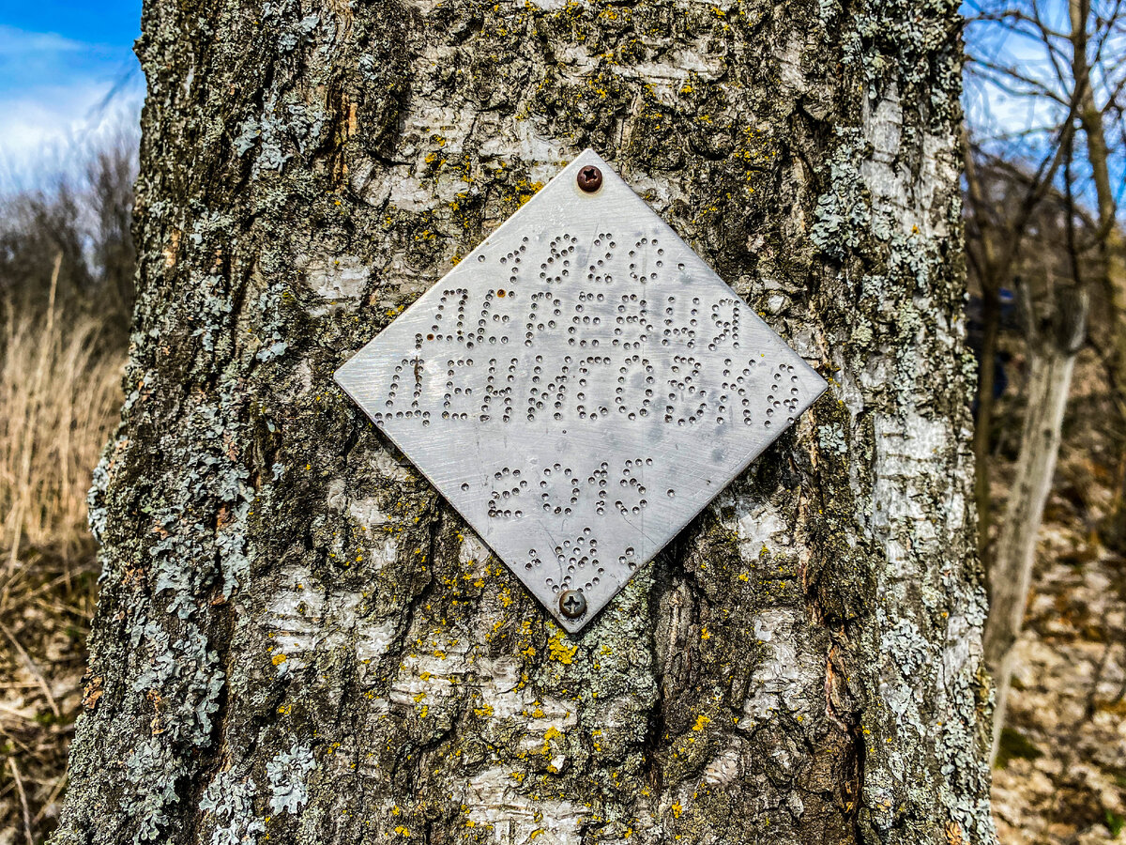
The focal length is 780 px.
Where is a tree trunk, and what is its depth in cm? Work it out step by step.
Position in the image: (1028, 501)
Opposite edges: (995, 755), (1082, 295)
Span in pixels = √((1082 - 995)² + (755 - 295)²) = 468 px
Physical span ≈ 110.0 cm
Distance = focal length × physical span / span in pixels = 780 × 110.0 / 468 = 183.3 cm
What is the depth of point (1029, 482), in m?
1.85
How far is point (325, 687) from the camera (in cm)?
80.0
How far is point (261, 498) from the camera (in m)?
0.82
